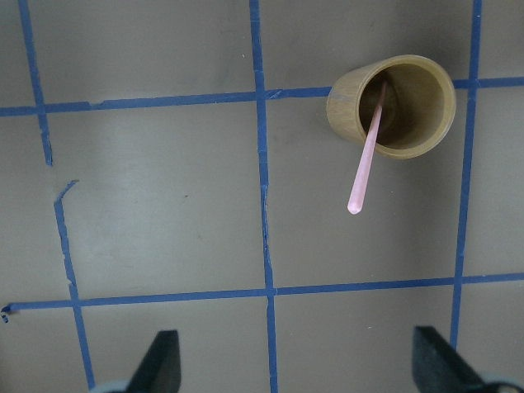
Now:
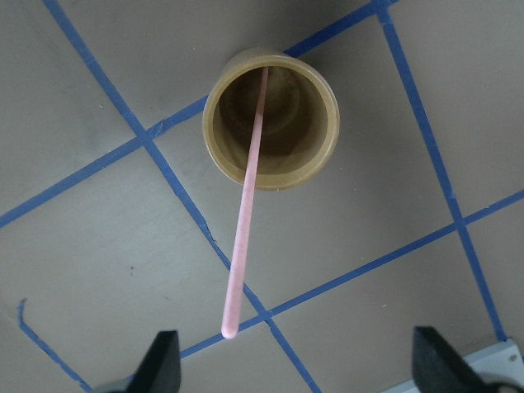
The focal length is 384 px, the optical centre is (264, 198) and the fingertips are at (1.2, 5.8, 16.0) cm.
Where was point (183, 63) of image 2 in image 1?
[320, 56]
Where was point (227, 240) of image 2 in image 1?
[275, 210]
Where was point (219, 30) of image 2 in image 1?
[357, 45]
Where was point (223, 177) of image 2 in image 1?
[302, 156]
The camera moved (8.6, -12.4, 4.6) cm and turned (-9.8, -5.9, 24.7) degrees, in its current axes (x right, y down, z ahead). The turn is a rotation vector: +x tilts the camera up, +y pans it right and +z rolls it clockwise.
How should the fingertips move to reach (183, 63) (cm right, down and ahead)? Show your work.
Match in image 1: (320, 56)
Lens distortion: small
With the camera's turn undone = (320, 56) rotated by (9.8, 5.9, -24.7) degrees = (280, -46)
Shift in y = -46 - 63 = -109 px
Pixels from centre = -46 - 198 = -244 px
Depth = (focal length × move down - pixels from centre × move ahead) / shift = (384 × (-12.4) - (-244) × 4.6) / (-109) = (-4761.6 - (-1122.4)) / (-109) = -3639.2 / (-109) = 33.4 cm
Right of the camera = (x - centre x) × depth / focal length = (183 - 264) × 33.4 / 384 = -7.0 cm
Down from the camera = (y - centre y) × depth / focal length = (63 - 198) × 33.4 / 384 = -11.7 cm
Offset = (right, down, depth) - fingertips = (-7.0, -11.7, 33.4) - (1.2, 5.8, 16.0) = (-8.2, -17.5, 17.4) cm
If I closed now, would that point be between the fingertips? no
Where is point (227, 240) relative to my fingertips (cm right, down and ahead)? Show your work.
Match in image 1: (275, 210)
Lens distortion: small
With the camera's turn undone = (275, 210) rotated by (9.8, 5.9, -24.7) degrees = (304, 131)
Shift in y = 131 - 240 = -109 px
Pixels from centre = 131 - 198 = -67 px
Depth = (focal length × move down - pixels from centre × move ahead) / shift = (384 × (-12.4) - (-67) × 4.6) / (-109) = (-4761.6 - (-308.2)) / (-109) = -4453.4 / (-109) = 40.9 cm
Right of the camera = (x - centre x) × depth / focal length = (227 - 264) × 40.9 / 384 = -3.9 cm
Down from the camera = (y - centre y) × depth / focal length = (240 - 198) × 40.9 / 384 = 4.5 cm
Offset = (right, down, depth) - fingertips = (-3.9, 4.5, 40.9) - (1.2, 5.8, 16.0) = (-5.1, -1.3, 24.9) cm
If I closed now, would that point be between the fingertips? no
